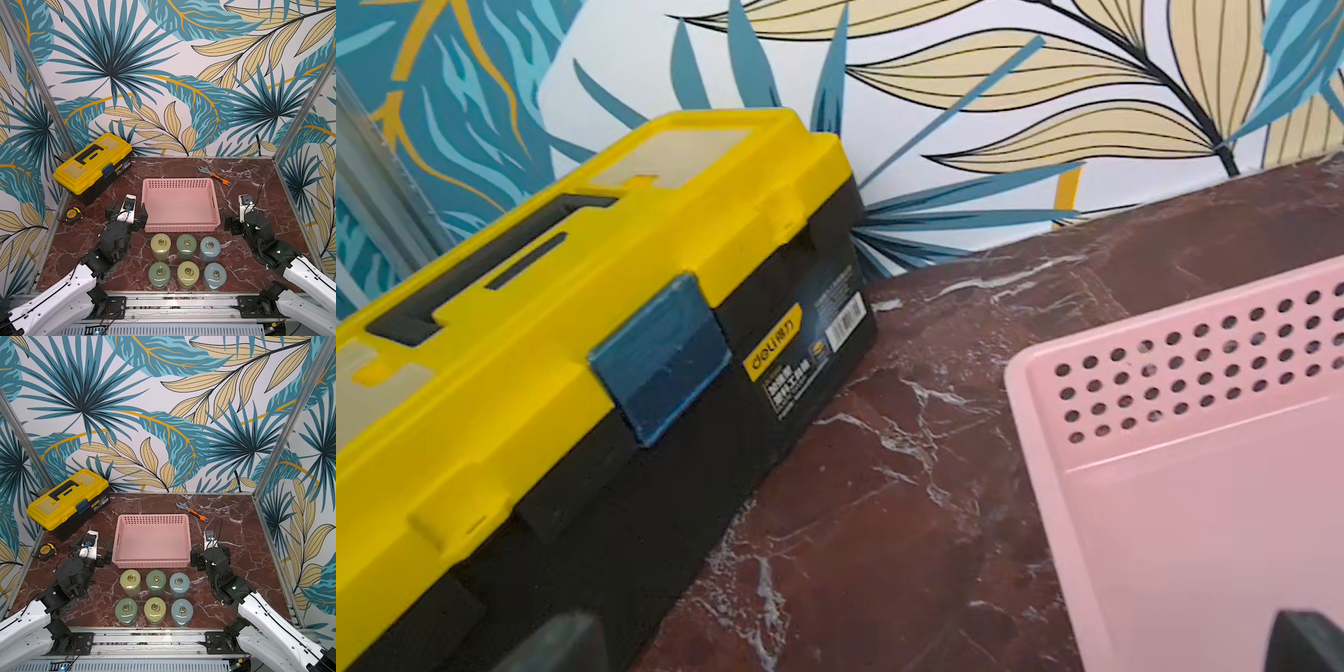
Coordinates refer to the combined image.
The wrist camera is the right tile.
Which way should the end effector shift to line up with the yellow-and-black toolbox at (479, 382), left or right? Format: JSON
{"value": "left"}
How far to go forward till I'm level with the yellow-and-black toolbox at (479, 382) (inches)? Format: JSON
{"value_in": 6.9}
